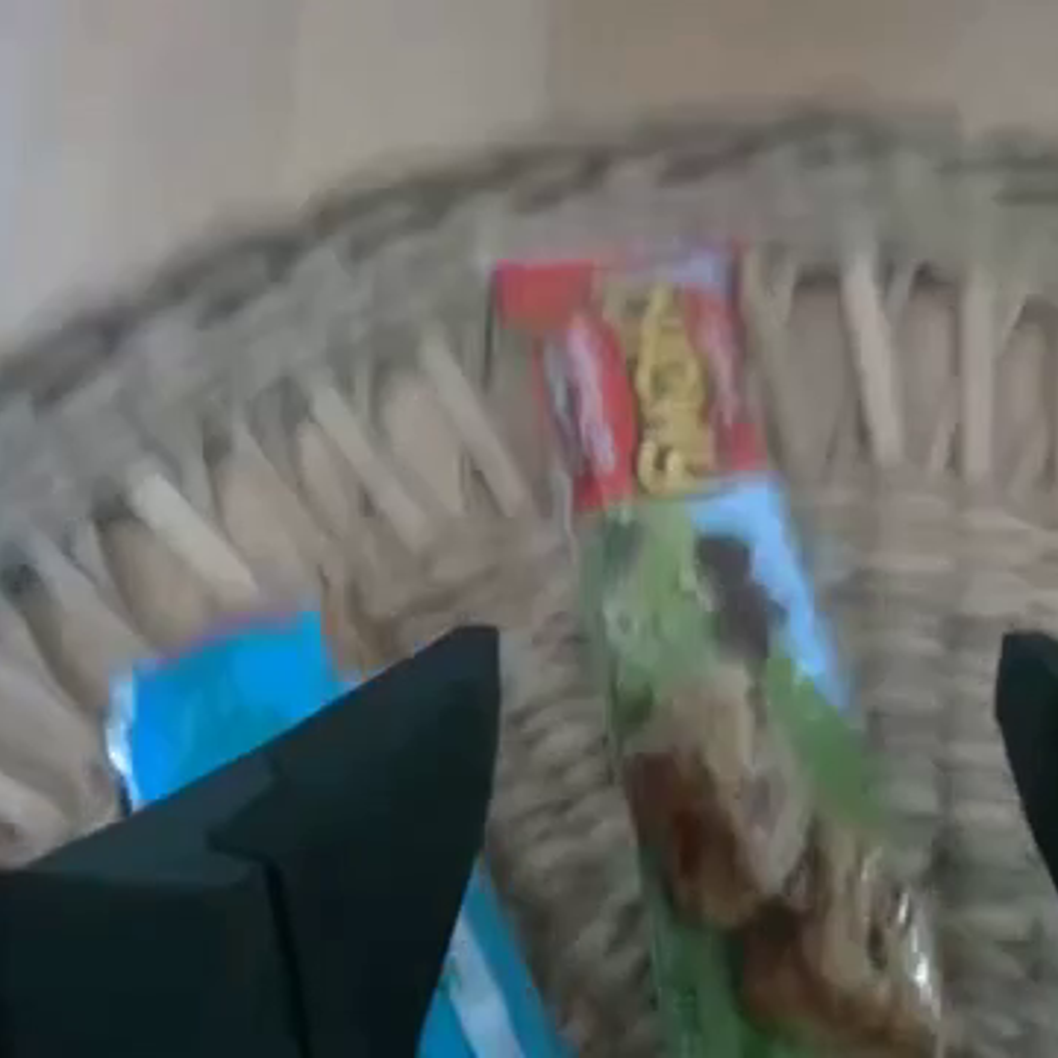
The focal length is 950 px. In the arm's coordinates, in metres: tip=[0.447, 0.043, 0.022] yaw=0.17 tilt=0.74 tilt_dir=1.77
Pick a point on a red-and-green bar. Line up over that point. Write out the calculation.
Red-and-green bar: pixel (689, 559)
Where the gripper would land: (757, 694)
Error right in the image ≈ -0.008 m
Error up in the image ≈ 0.018 m
Image right, in the arm's axes = (cos(yaw), sin(yaw)) = (cos(0.17), sin(0.17)) = (0.986, 0.169)
Image up, in the arm's axes = (-sin(yaw), cos(yaw)) = (-0.169, 0.986)
Move = error right × image right + error up × image up = -0.008 × (0.986, 0.169) + 0.018 × (-0.169, 0.986) = (-0.011, 0.016) m
Target = tip + move = (0.447, 0.043) + (-0.011, 0.016) = (0.436, 0.059) m
Distance to move = √((-0.011)² + 0.016²) = 0.019 m
Lined up before moving (within 0.02 m)? 0.019 < 0.02, so yes
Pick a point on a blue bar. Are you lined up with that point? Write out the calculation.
Blue bar: pixel (218, 721)
Where the gripper would land: (757, 694)
Error right in the image ≈ -0.063 m
Error up in the image ≈ -0.004 m
Image right, in the arm's axes = (cos(yaw), sin(yaw)) = (cos(0.17), sin(0.17)) = (0.986, 0.169)
Image up, in the arm's axes = (-sin(yaw), cos(yaw)) = (-0.169, 0.986)
Move = error right × image right + error up × image up = -0.063 × (0.986, 0.169) + (-0.004) × (-0.169, 0.986) = (-0.061, -0.015) m
Target = tip + move = (0.447, 0.043) + (-0.061, -0.015) = (0.386, 0.028) m
Distance to move = √((-0.061)² + (-0.015)²) = 0.063 m
Lined up (within 0.02 m)? 0.063 ≥ 0.02, so no
